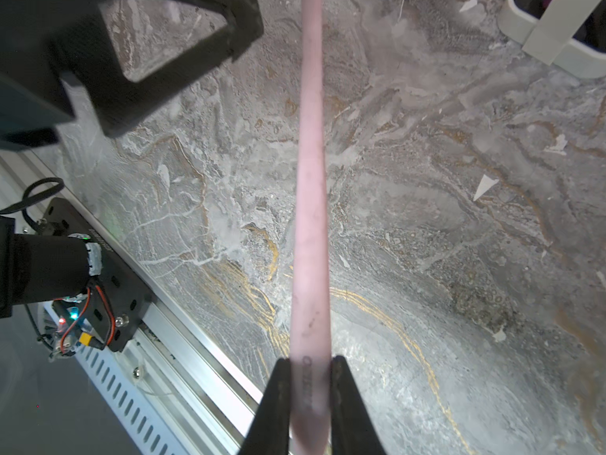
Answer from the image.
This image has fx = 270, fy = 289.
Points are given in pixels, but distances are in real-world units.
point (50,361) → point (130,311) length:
15.4cm.
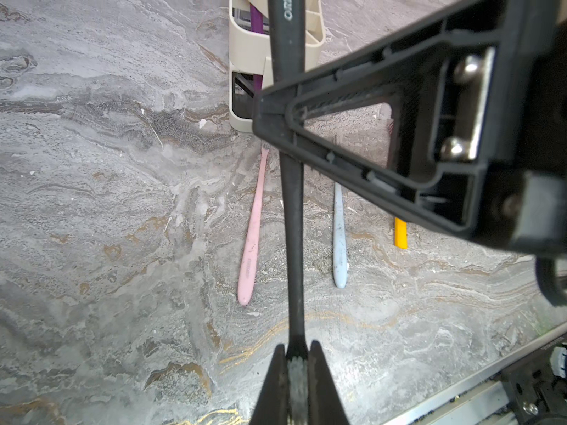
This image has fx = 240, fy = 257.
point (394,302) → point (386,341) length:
4.0cm.
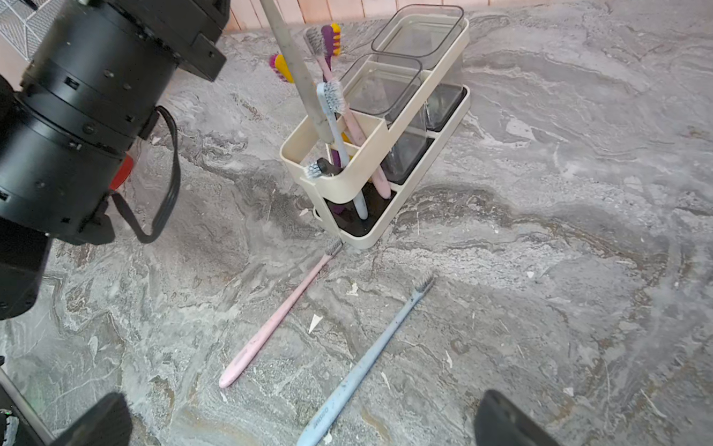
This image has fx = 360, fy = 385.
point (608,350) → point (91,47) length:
38.0cm.
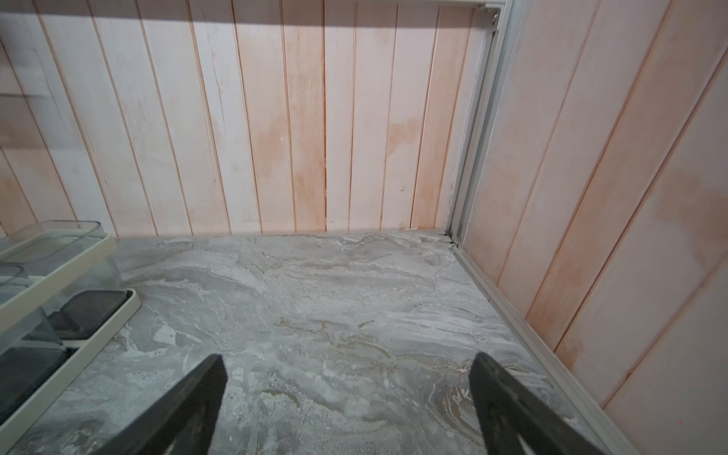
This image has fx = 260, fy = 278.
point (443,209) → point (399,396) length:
37.2cm.
